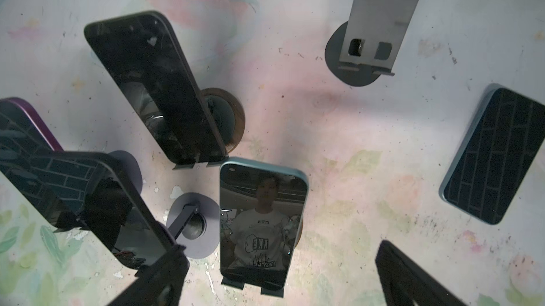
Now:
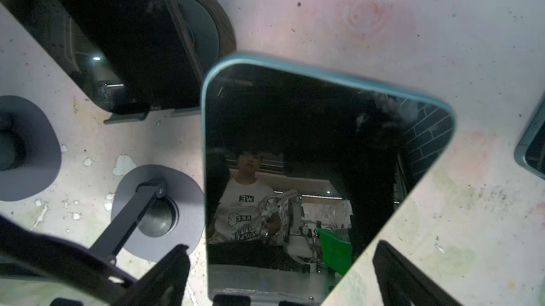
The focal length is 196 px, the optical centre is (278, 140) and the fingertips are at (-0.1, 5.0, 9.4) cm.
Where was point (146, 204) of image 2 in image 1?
[188, 217]
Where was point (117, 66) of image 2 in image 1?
[179, 138]
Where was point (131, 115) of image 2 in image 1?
[183, 165]
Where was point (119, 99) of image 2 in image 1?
[179, 157]
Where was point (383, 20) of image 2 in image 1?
[336, 104]
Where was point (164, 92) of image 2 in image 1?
[202, 151]
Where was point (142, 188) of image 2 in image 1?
[186, 207]
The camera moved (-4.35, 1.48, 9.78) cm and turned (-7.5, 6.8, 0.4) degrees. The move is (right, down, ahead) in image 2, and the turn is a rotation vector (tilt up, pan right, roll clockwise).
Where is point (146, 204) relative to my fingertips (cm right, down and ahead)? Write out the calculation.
Match in image 1: (188, 217)
Lens distortion: small
Without the rotation = (188, 217) rotated by (7.5, -6.8, -0.4) degrees = (163, 193)
Disparity in x = 163 - 146 = 17 px
Pixels from centre = 163 - 278 = -115 px
Depth = (focal length * move right - pixels from centre * move ahead) / disparity = (196 * (-4.35) - (-115) * 9.78) / 17 = (-852.6 - (-1124.7)) / 17 = 272.1 / 17 = 16.0 cm
Right of the camera: about -10.9 cm
Down from the camera: about 4.9 cm
From the fingertips = (right, down, depth) - fingertips = (-10.9, 4.9, 16.0) - (-0.1, 5.0, 9.4) = (-10.8, -0.1, 6.6) cm
Between the fingers? no
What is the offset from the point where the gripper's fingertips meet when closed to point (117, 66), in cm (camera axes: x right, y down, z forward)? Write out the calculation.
Match in image 1: (179, 138)
Lens distortion: small, but non-square pixels can throw off triangulation
Depth by eye: about 10.6 cm
Right of the camera: about -8.7 cm
Down from the camera: about -3.8 cm
From the fingertips = (right, down, depth) - fingertips = (-8.7, -3.8, 10.6) - (-0.1, 5.0, 9.4) = (-8.6, -8.8, 1.2) cm
Between the fingers? no
